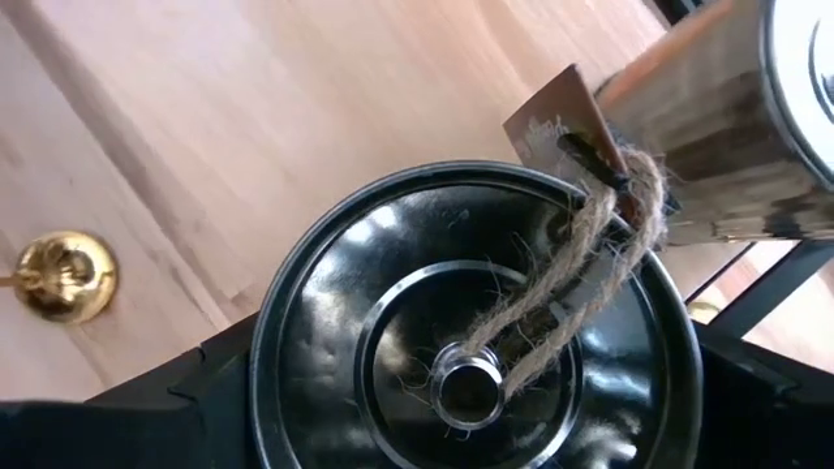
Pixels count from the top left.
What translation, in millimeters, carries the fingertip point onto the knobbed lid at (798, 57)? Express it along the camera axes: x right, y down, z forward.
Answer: (64, -54, -26)
